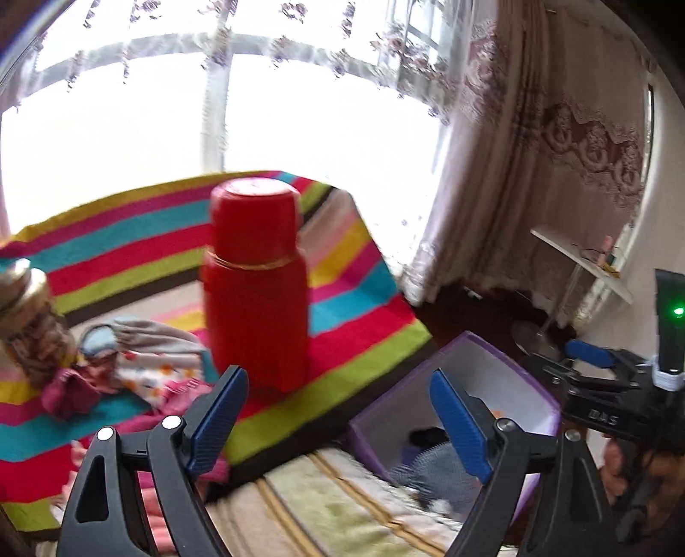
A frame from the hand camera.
What distance is pixel (526, 291) from the camera at in inches? A rough figure will do. Reply in plain English.
The camera is 64in from pixel (526, 291).
What distance is pixel (349, 456) from the camera at in inches? A rough figure will do. Reply in plain English.
The camera is 10in from pixel (349, 456).
What distance is pixel (552, 211) from the camera at in inches? A rough figure will do. Reply in plain English.
The camera is 50in from pixel (552, 211).
What distance is pixel (186, 93) from the camera at in inches? A rough figure will do. Reply in plain English.
The camera is 17in from pixel (186, 93).
